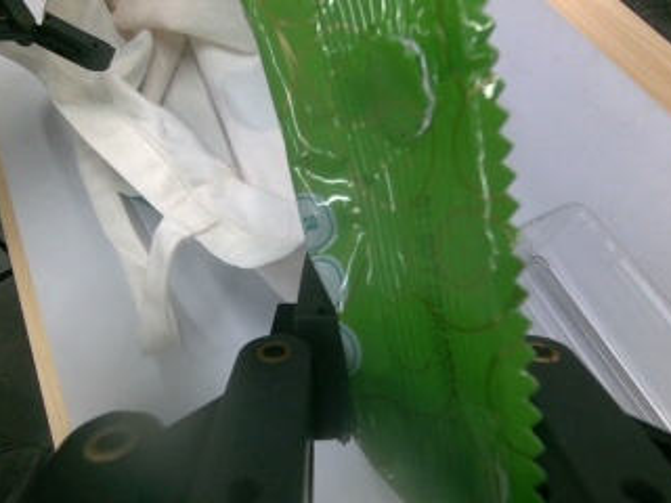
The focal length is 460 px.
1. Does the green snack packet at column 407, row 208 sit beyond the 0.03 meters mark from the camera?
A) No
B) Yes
B) Yes
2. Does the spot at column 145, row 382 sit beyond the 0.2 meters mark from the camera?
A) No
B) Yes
B) Yes
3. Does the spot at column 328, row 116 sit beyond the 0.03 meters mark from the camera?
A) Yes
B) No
A) Yes
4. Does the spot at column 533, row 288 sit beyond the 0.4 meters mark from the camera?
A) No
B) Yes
A) No
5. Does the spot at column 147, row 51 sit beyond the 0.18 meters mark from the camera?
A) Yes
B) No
A) Yes
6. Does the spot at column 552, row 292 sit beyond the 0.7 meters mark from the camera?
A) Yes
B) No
B) No
